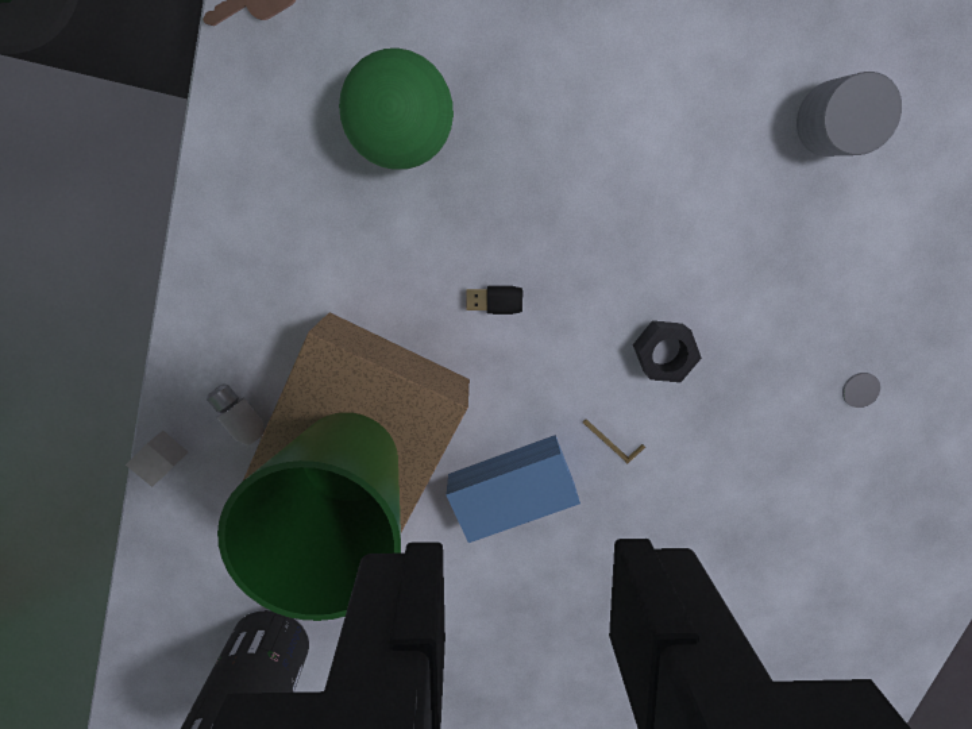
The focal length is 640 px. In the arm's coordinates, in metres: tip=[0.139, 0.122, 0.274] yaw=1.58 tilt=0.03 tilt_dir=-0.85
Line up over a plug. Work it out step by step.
Plug: at (496, 300)
Spot straight below the gripper: (495, 300)
Offset right in the image ~ 0.001 m
Offset up in the image ~ 0.000 m
Image right, in the arm's axes = (cos(yaw), sin(yaw)) = (cos(1.58), sin(1.58)) = (-0.009, 1.000)
Image up, in the arm's axes = (-sin(yaw), cos(yaw)) = (-1.000, -0.009)
Move = offset right * image right + offset up * image up = 0.001 * (-0.009, 1.000) + 0.000 * (-1.000, -0.009) = (0.000, 0.001) m
New position = tip + move = (0.139, 0.122) + (0.000, 0.001) = (0.139, 0.123) m
Distance to move = sqrt(0.000**2 + 0.001**2) = 0.001 m
Lined up before the move (within 0.02 m)? 0.001 < 0.02, so yes
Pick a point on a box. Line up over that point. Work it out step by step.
Box: at (374, 392)
Spot straight below the gripper: (495, 300)
Offset right in the image ~ -0.065 m
Offset up in the image ~ -0.041 m
Image right, in the arm's axes = (cos(yaw), sin(yaw)) = (cos(1.58), sin(1.58)) = (-0.009, 1.000)
Image up, in the arm's axes = (-sin(yaw), cos(yaw)) = (-1.000, -0.009)
Move = offset right * image right + offset up * image up = -0.065 * (-0.009, 1.000) + (-0.041) * (-1.000, -0.009) = (0.042, -0.065) m
New position = tip + move = (0.139, 0.122) + (0.042, -0.065) = (0.181, 0.057) m
Distance to move = sqrt(0.042**2 + (-0.065)**2) = 0.077 m
Lined up before the move (within 0.02 m)? 0.077 >= 0.02, so no
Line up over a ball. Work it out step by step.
Ball: at (396, 108)
Spot straight below the gripper: (495, 300)
Offset right in the image ~ -0.046 m
Offset up in the image ~ 0.099 m
Image right, in the arm's axes = (cos(yaw), sin(yaw)) = (cos(1.58), sin(1.58)) = (-0.009, 1.000)
Image up, in the arm's axes = (-sin(yaw), cos(yaw)) = (-1.000, -0.009)
Move = offset right * image right + offset up * image up = -0.046 * (-0.009, 1.000) + 0.099 * (-1.000, -0.009) = (-0.099, -0.047) m
New position = tip + move = (0.139, 0.122) + (-0.099, -0.047) = (0.040, 0.075) m
Distance to move = sqrt((-0.099)**2 + (-0.047)**2) = 0.110 m
Lined up before the move (within 0.02 m)? 0.110 >= 0.02, so no
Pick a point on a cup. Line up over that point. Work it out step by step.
Cup: at (313, 517)
Spot straight below the gripper: (495, 300)
Offset right in the image ~ -0.096 m
Offset up in the image ~ -0.102 m
Image right, in the arm's axes = (cos(yaw), sin(yaw)) = (cos(1.58), sin(1.58)) = (-0.009, 1.000)
Image up, in the arm's axes = (-sin(yaw), cos(yaw)) = (-1.000, -0.009)
Move = offset right * image right + offset up * image up = -0.096 * (-0.009, 1.000) + (-0.102) * (-1.000, -0.009) = (0.103, -0.095) m
New position = tip + move = (0.139, 0.122) + (0.103, -0.095) = (0.242, 0.027) m
Distance to move = sqrt(0.103**2 + (-0.095)**2) = 0.140 m
Lined up before the move (within 0.02 m)? 0.140 >= 0.02, so no
